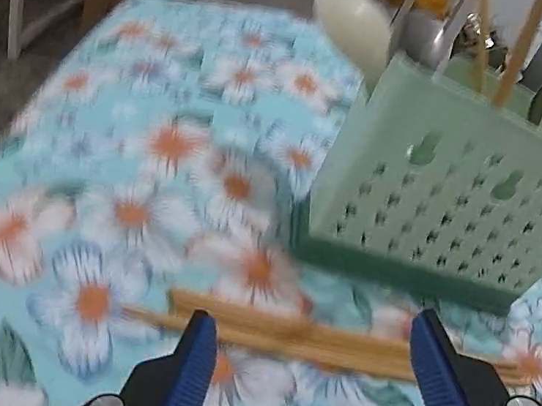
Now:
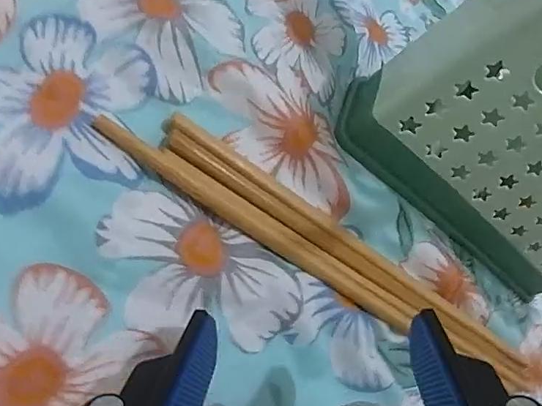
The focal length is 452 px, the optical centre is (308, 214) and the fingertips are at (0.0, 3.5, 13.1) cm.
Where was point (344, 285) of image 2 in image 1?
[326, 357]
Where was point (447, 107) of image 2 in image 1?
[358, 206]
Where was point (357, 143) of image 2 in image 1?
[308, 253]
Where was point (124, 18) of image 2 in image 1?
[114, 231]
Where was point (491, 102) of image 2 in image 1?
[387, 190]
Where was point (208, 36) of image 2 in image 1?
[174, 222]
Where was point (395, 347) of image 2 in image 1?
[380, 390]
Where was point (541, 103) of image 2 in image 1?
[423, 174]
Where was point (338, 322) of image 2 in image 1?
[327, 386]
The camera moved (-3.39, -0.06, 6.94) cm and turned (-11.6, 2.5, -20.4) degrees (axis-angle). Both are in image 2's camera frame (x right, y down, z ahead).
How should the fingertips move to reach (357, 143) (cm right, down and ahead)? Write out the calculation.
In image 1: (308, 253)
Lens distortion: small
Without the rotation = (308, 253) rotated by (11.6, -2.5, 20.4) degrees = (291, 157)
Disparity in x = 291 − 357 = -66 px
Pixels from centre = 291 − 308 = -17 px
Depth = (focal length × move right − pixels from centre × move ahead) / disparity = (452 × (-3.39) − (-17) × 6.94) / (-66) = (-1532.28 − (-117.98)) / (-66) = -1414.3 / (-66) = 21.4 cm
Right of the camera = (x − centre x) × depth / focal length = (357 − 308) × 21.4 / 452 = 2.3 cm
Down from the camera = (y − centre y) × depth / focal length = (143 − 214) × 21.4 / 452 = -3.4 cm
Offset = (right, down, depth) − fingertips = (2.3, -3.4, 21.4) − (0.0, 3.5, 13.1) = (2.3, -6.9, 8.3) cm
Between the fingers? no
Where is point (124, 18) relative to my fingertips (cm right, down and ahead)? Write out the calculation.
In image 1: (114, 231)
Lens distortion: too large to triangulate
Depth ≈ 14.1 cm
Right of the camera ≈ -6.6 cm
Down from the camera ≈ -7.0 cm
Offset = (right, down, depth) − fingertips = (-6.6, -7.0, 14.1) − (0.0, 3.5, 13.1) = (-6.6, -10.5, 1.0) cm
Between the fingers? no
